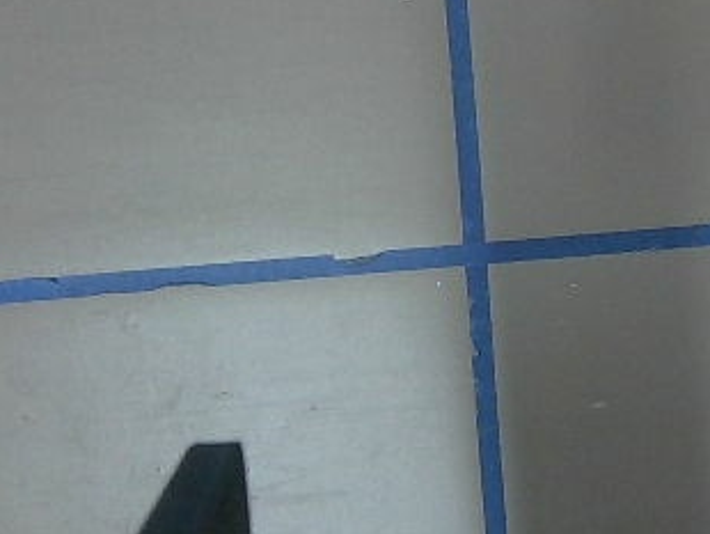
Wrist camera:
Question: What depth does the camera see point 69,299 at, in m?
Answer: 0.504

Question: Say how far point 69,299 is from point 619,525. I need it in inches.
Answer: 10.7

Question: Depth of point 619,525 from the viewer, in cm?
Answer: 49.1

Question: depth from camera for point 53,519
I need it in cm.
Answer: 51.9

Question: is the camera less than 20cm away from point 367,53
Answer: No

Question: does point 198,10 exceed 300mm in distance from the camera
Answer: Yes

